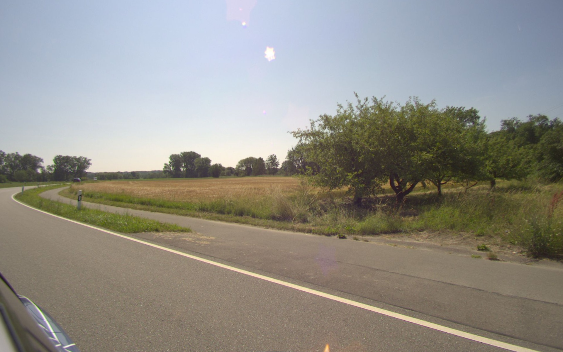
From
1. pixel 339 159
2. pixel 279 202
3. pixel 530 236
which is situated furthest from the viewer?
pixel 339 159

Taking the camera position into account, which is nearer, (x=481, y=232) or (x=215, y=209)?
(x=481, y=232)

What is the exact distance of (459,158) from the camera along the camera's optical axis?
47.4 ft

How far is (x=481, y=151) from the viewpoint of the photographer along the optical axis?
14.9 metres

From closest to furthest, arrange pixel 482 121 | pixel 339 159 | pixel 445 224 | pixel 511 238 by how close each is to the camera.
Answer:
pixel 511 238, pixel 445 224, pixel 339 159, pixel 482 121

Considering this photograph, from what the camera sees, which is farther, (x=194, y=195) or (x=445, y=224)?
(x=194, y=195)

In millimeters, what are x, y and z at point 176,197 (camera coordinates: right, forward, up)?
(-7298, 21158, -1583)

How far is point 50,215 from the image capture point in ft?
43.8

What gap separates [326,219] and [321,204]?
1515 millimetres

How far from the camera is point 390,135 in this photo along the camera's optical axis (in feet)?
45.3

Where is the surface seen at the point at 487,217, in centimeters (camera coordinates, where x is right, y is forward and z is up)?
(674, 940, -133)

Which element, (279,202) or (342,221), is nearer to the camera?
(342,221)

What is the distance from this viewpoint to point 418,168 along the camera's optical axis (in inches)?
502

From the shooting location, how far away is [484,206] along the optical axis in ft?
31.4

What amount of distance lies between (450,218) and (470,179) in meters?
11.0

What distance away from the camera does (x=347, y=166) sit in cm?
1383

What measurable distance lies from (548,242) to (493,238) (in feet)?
5.96

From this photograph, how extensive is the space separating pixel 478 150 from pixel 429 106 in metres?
5.08

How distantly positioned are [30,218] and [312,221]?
11.5 meters

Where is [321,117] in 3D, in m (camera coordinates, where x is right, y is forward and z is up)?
(2.01, 13.33, 2.53)

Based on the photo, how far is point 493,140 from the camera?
23578mm

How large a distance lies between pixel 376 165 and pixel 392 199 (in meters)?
4.25

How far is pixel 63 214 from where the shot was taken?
12.8 m
